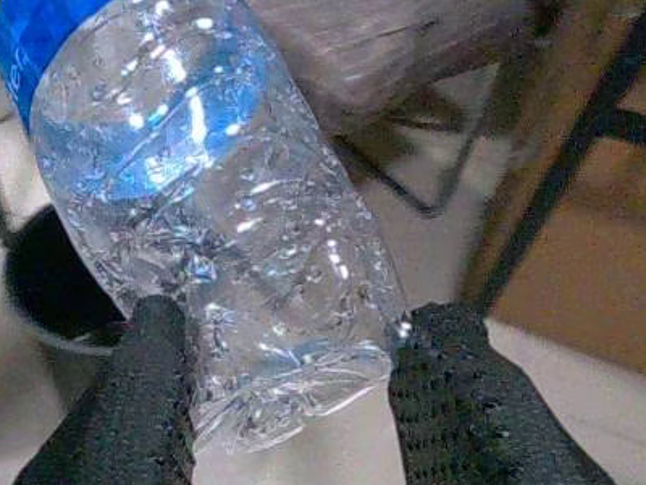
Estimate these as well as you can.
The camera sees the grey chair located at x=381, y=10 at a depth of 84.3 centimetres.
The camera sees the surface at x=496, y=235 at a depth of 97.3 centimetres.
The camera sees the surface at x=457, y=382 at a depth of 7.9 centimetres.
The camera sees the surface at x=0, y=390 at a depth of 84.1 centimetres.
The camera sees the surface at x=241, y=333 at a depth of 10.4 centimetres.
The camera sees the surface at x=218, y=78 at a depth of 11.7 centimetres.
